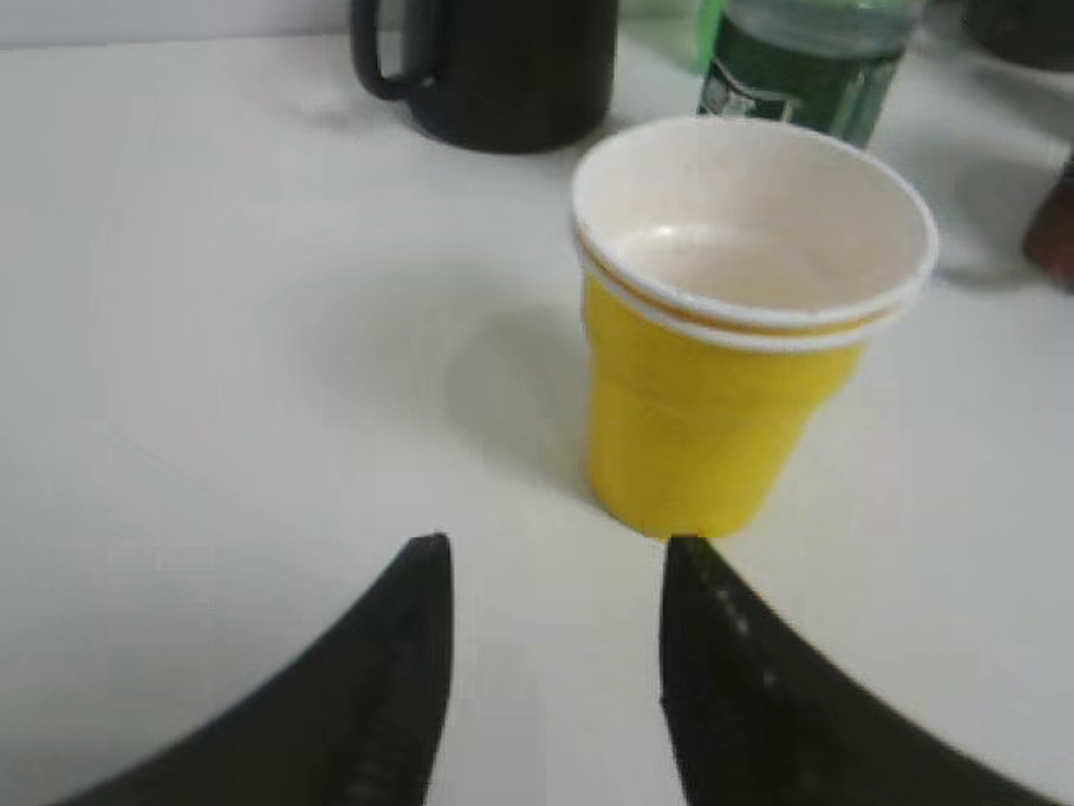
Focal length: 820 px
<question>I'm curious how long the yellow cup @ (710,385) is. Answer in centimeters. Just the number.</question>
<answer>8.2</answer>
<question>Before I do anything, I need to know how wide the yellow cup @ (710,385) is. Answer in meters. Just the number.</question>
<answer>0.058</answer>
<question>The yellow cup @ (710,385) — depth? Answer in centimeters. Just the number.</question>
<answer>15.5</answer>
